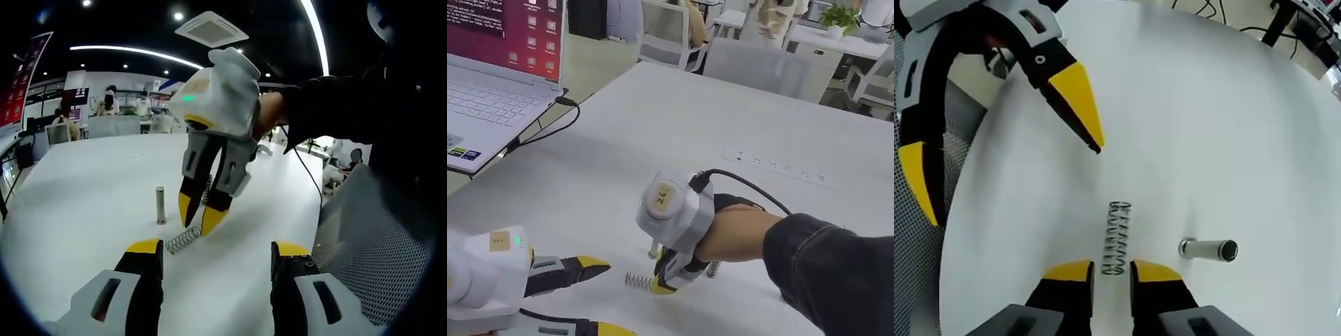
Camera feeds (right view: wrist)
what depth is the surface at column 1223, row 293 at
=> 4.8 inches
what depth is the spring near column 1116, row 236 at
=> 5.3 inches
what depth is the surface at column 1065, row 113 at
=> 3.9 inches
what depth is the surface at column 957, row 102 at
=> 5.8 inches
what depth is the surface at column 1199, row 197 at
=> 5.9 inches
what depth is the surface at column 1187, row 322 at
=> 1.8 inches
